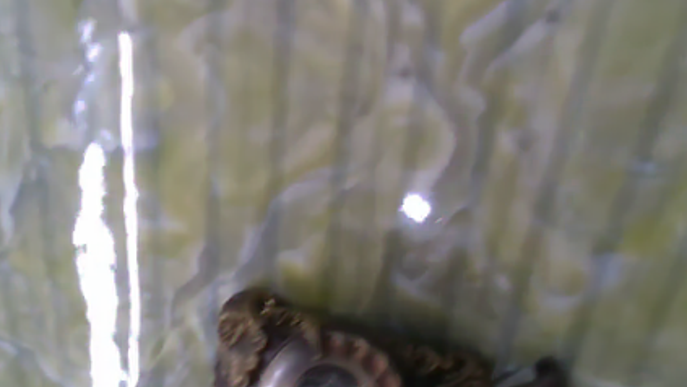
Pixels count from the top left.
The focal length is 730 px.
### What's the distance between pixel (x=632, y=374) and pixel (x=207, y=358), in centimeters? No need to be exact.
About 29 centimeters apart.

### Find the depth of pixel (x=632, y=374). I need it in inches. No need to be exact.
Close to 18 inches.

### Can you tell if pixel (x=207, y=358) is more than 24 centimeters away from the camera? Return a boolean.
True

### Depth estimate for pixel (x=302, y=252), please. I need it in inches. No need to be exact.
Roughly 18 inches.

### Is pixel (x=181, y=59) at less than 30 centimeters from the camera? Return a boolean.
False

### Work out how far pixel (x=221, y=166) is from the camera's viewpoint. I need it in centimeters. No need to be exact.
45 centimeters from the camera.

